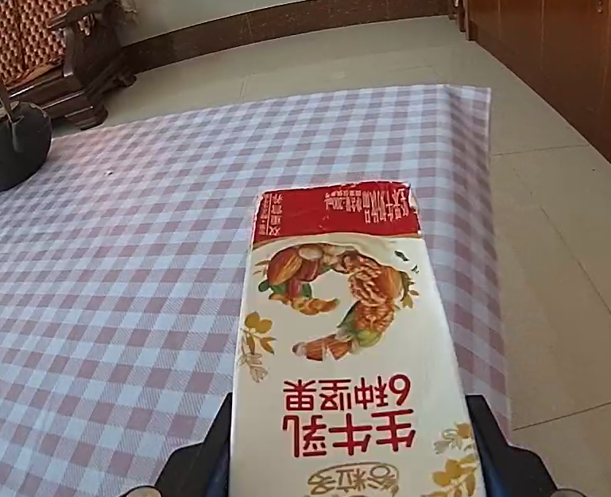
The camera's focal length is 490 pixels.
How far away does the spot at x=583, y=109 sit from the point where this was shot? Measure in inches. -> 46.9 inches
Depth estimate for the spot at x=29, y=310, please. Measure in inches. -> 14.1 inches
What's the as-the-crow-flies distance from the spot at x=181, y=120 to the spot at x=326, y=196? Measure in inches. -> 19.9 inches
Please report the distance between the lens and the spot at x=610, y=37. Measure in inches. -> 37.3 inches
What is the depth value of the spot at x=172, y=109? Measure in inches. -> 77.5 inches
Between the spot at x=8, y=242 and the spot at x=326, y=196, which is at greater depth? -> the spot at x=8, y=242
